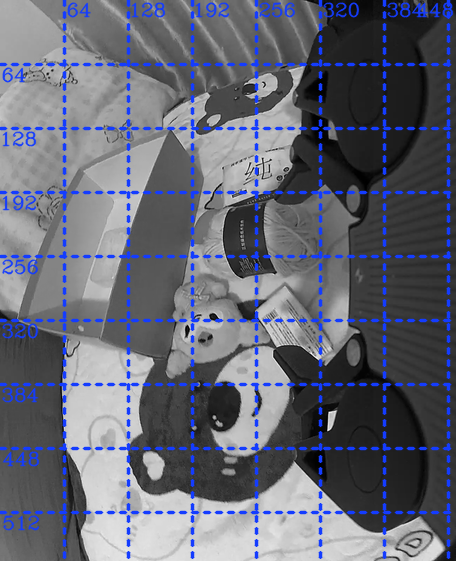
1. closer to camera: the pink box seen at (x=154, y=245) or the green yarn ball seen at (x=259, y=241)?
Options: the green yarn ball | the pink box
the green yarn ball
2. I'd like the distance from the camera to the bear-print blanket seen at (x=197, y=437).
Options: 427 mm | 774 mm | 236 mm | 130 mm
236 mm
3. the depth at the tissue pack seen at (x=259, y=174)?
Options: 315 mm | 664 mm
315 mm
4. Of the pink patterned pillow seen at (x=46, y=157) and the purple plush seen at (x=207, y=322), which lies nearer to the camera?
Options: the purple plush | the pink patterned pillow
the purple plush
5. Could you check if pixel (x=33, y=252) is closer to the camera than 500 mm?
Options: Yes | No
Yes
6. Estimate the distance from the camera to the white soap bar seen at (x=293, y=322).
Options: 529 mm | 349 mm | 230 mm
230 mm
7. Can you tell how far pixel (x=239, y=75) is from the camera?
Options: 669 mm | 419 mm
669 mm
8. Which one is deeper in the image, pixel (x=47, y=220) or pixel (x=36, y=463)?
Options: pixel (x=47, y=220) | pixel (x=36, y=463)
pixel (x=47, y=220)
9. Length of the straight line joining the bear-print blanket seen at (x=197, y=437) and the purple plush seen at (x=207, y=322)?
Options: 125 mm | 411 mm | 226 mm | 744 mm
125 mm
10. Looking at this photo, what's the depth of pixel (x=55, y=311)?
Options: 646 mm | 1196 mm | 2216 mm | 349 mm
349 mm
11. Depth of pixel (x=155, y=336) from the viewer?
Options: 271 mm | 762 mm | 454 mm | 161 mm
271 mm
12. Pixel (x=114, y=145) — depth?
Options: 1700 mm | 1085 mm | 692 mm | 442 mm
442 mm
